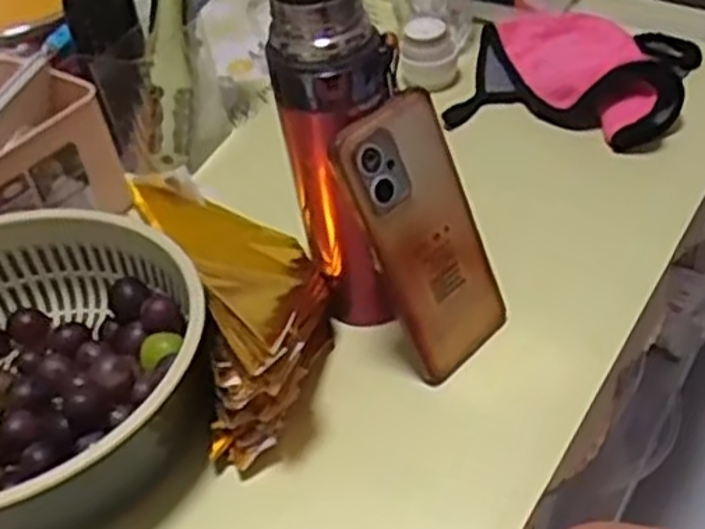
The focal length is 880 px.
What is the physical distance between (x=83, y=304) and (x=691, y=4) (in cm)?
61.8

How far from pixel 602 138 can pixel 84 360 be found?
0.414m

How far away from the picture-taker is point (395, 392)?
53.6 centimetres

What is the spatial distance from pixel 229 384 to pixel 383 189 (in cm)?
13.7

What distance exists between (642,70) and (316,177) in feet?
1.017

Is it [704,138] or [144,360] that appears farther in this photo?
[704,138]

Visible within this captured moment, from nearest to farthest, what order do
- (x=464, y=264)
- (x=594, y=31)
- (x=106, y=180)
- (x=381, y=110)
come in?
1. (x=381, y=110)
2. (x=464, y=264)
3. (x=106, y=180)
4. (x=594, y=31)

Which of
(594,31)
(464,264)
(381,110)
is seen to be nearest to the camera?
(381,110)

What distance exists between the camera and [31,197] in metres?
0.640

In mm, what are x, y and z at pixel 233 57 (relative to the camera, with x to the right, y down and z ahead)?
(-109, -194, 879)

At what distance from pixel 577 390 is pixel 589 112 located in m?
0.270

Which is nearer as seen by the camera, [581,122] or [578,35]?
[581,122]

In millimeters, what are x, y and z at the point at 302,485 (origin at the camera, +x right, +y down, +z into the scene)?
(-29, 127, 506)

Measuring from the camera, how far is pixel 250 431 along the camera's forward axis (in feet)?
1.666

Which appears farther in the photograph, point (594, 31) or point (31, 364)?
point (594, 31)

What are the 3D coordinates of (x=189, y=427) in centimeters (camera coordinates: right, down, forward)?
(-9.3, 9.5, 52.1)

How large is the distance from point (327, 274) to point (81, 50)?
26.8 cm

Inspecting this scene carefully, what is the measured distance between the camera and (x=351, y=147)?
0.475 m

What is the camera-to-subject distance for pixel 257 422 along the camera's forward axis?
50.5 cm

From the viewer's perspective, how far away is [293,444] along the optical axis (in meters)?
0.521

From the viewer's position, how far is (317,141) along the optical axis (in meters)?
0.503

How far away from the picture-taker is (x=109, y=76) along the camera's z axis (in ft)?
2.284

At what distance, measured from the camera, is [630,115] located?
0.681 m
